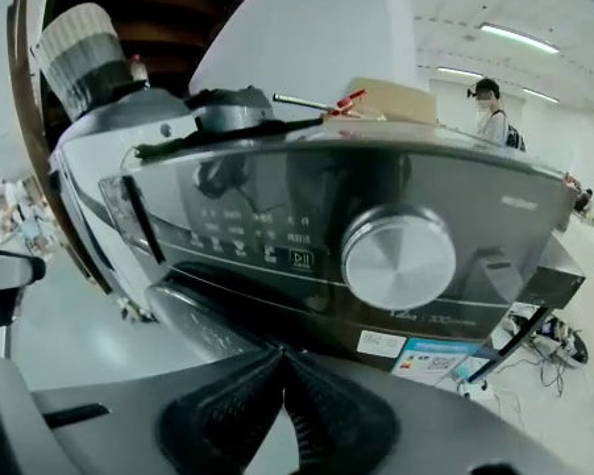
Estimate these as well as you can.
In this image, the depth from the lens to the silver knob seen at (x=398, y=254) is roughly 98 millimetres.
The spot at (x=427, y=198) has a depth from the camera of 96 millimetres.
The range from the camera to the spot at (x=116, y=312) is 1033 millimetres.
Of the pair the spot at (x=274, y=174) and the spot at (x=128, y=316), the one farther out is the spot at (x=128, y=316).
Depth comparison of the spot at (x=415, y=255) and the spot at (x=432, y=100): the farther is the spot at (x=432, y=100).
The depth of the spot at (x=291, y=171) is 117 millimetres.
